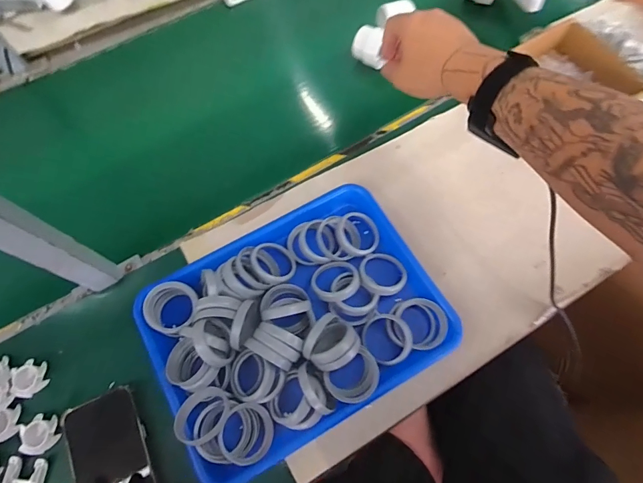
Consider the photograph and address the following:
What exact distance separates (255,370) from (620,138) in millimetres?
407

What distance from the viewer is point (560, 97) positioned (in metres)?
0.298

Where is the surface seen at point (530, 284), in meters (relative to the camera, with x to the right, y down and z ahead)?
(0.269, 0.055, 0.484)

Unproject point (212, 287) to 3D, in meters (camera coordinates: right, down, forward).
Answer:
(-0.128, 0.054, 0.439)

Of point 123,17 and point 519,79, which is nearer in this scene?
point 519,79

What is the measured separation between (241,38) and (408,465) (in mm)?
783

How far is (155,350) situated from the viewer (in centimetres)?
44.1

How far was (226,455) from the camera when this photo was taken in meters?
0.397

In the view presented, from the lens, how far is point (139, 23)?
0.699 meters

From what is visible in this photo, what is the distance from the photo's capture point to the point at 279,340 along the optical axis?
16.76 inches

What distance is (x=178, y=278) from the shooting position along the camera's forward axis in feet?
1.536

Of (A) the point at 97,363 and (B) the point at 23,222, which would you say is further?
(A) the point at 97,363

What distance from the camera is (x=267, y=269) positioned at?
0.502 m

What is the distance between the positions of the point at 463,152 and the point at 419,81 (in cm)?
17.9

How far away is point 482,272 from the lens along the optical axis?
19.86 inches

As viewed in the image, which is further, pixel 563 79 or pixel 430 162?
pixel 430 162

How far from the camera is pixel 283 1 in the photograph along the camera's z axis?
738mm

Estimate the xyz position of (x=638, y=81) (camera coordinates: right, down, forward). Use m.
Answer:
(0.457, -0.231, 0.541)

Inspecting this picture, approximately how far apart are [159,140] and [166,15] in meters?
0.256

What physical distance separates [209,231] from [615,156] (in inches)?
17.82

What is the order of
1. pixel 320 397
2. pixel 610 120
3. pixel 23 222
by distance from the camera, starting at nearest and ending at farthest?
pixel 610 120, pixel 23 222, pixel 320 397

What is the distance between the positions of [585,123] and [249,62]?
615 millimetres

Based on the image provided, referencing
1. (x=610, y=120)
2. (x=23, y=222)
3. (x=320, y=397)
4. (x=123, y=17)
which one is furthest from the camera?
(x=123, y=17)
